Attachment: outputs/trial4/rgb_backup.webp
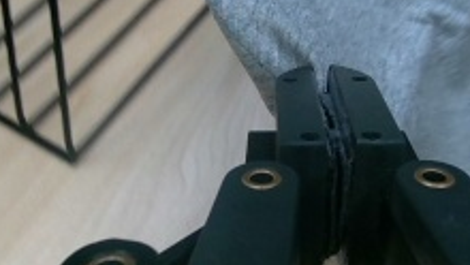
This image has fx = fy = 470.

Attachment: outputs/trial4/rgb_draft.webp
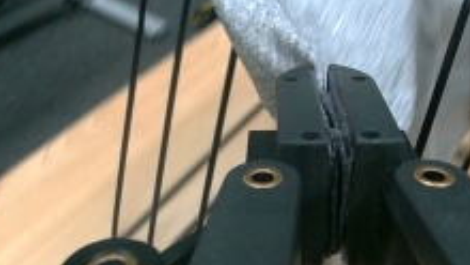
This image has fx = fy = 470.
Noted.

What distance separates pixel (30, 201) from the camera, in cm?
32.9
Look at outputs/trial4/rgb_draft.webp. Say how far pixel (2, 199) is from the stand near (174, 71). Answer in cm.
15.3
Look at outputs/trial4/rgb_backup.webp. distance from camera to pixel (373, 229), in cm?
8.7
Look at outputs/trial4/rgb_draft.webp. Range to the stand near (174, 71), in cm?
38.8
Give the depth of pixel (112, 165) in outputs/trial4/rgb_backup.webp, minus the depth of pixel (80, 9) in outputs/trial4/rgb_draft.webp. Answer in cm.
-153.4
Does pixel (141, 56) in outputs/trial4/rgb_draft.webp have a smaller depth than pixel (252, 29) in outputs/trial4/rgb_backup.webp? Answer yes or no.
No.
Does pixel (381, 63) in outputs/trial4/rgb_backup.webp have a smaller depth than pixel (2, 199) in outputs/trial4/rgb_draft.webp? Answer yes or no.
Yes.
